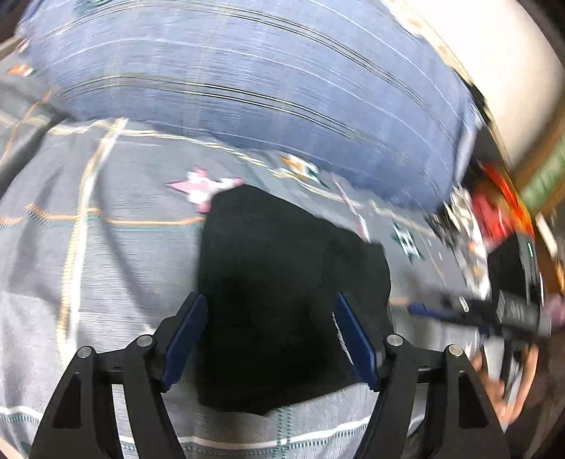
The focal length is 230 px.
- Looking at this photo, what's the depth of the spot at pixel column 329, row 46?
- 28 centimetres
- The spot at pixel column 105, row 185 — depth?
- 19 centimetres
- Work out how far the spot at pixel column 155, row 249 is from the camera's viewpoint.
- 17 centimetres
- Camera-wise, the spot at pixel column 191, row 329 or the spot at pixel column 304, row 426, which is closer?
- the spot at pixel column 191, row 329
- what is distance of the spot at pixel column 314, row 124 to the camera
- 36 centimetres
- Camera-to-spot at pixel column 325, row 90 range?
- 33 centimetres
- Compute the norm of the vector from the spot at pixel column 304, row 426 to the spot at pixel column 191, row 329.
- 14 centimetres
